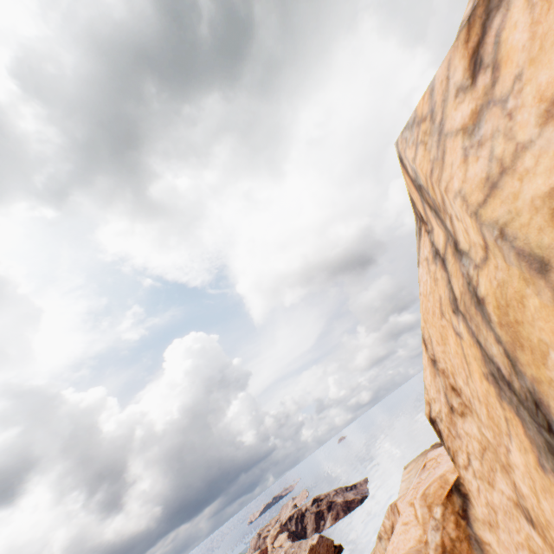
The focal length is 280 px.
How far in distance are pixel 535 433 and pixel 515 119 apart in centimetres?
270

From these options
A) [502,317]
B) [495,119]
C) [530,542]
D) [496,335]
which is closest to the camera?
[495,119]

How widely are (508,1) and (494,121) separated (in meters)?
0.76

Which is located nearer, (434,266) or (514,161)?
(514,161)

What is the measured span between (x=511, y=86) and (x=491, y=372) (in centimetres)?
282

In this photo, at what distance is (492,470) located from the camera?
430 centimetres

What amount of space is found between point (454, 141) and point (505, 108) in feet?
2.53

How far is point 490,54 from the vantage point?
85.7 inches

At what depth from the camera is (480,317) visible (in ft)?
9.71

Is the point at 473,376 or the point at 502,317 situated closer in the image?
the point at 502,317

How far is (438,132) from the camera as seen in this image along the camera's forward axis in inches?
124

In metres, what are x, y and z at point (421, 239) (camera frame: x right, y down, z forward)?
(2.99, -0.78, 5.72)

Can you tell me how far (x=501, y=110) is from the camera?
209 cm

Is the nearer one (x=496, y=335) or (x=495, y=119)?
(x=495, y=119)

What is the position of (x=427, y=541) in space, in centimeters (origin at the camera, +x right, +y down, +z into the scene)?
(304, 536, 561)

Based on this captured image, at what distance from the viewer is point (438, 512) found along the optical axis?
18.5 feet

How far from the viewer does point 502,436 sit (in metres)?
3.43

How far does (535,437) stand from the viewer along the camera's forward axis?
257 centimetres

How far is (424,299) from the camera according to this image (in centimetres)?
582

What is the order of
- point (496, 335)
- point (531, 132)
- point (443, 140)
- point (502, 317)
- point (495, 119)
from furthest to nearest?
1. point (443, 140)
2. point (496, 335)
3. point (502, 317)
4. point (495, 119)
5. point (531, 132)

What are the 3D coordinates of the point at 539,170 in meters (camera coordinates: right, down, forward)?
(1.68, -0.68, 1.78)

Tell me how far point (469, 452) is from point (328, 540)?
100m

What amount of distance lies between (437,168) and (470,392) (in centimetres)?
337
